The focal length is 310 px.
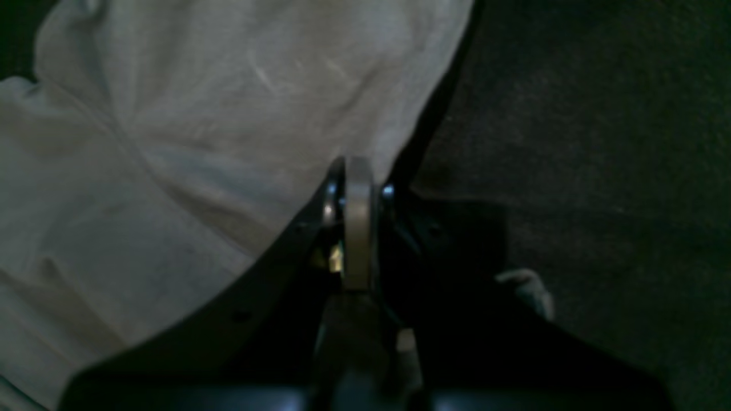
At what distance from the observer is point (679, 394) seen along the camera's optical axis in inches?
4.15

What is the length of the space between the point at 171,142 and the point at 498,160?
134 millimetres

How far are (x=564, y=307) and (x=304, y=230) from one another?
0.097 meters

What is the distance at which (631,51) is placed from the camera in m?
0.101

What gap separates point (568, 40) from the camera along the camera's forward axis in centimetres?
10.5

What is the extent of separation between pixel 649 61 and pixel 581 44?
21 millimetres

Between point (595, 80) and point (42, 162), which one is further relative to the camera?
point (42, 162)

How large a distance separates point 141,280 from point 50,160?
79mm

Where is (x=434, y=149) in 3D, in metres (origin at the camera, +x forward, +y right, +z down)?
(0.115, 0.025, -0.021)

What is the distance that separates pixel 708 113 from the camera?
0.098 meters

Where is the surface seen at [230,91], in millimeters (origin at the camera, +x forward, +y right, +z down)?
(127, -55, -47)

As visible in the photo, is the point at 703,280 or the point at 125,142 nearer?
the point at 703,280

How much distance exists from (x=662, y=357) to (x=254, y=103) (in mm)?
175

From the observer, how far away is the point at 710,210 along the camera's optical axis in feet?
0.326

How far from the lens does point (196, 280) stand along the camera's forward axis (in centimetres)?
13.6

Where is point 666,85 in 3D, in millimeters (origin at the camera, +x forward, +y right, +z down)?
(100, 97, -39)

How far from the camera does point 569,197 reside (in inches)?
4.27

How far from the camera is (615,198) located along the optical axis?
10.5 cm

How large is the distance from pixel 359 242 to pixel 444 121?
2.21 inches

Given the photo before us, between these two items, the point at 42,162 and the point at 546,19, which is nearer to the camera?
the point at 546,19

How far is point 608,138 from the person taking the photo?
0.343 feet
